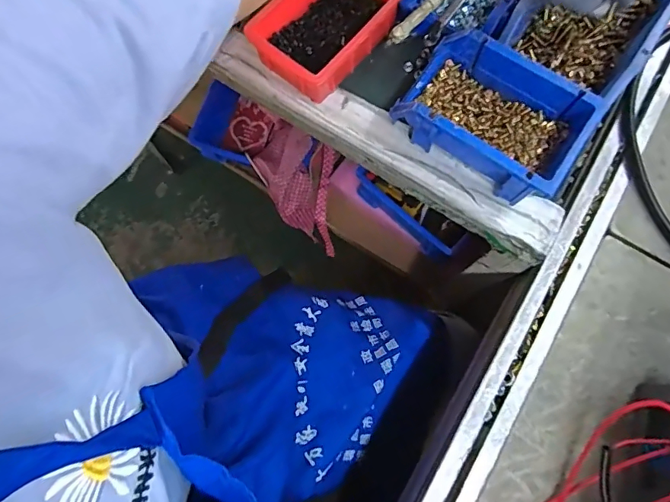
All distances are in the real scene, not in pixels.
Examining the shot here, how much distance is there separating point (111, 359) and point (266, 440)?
0.959ft

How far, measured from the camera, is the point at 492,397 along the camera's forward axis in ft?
1.44

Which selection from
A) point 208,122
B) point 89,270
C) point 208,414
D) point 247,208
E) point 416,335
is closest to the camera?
point 89,270

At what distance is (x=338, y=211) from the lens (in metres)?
0.83

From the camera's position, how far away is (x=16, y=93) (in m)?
0.15

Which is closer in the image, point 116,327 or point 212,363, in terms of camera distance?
point 116,327

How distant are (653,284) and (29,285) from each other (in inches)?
19.70

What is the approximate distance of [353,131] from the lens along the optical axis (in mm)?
465

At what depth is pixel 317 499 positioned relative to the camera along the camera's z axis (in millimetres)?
543

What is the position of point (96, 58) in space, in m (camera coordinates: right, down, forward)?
(-0.089, -0.072, 0.170)

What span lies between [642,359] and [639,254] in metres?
0.10

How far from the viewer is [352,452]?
57.8 cm

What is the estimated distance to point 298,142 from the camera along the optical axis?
74.1 cm

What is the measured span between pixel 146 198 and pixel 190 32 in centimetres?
115.0

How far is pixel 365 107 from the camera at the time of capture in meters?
0.47

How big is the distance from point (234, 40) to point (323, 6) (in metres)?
0.10

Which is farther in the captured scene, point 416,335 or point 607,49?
point 416,335

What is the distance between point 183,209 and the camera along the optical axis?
4.133ft

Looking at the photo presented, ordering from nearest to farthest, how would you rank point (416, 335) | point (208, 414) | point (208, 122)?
point (208, 414)
point (416, 335)
point (208, 122)

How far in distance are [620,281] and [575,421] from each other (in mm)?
137

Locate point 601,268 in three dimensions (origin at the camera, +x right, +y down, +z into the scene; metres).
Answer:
(0.261, 0.015, 0.455)

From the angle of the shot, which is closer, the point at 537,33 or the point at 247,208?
the point at 537,33

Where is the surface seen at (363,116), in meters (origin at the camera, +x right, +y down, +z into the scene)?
(0.030, -0.140, 0.468)
